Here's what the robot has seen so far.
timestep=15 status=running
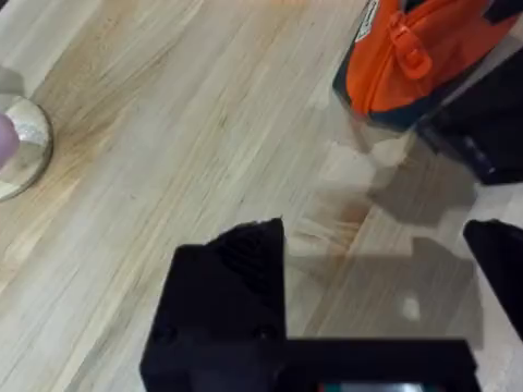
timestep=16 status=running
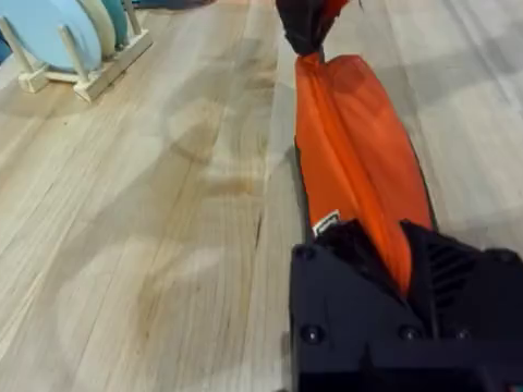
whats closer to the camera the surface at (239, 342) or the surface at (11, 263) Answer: the surface at (239, 342)
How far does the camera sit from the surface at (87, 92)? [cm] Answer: 40.1 centimeters
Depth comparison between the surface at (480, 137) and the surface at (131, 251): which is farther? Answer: the surface at (480, 137)
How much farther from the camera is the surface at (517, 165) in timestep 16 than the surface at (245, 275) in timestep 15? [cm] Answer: 17.6 centimeters
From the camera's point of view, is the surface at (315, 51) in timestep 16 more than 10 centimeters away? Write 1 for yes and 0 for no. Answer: 1
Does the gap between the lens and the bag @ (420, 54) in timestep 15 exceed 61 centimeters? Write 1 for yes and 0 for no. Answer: 0
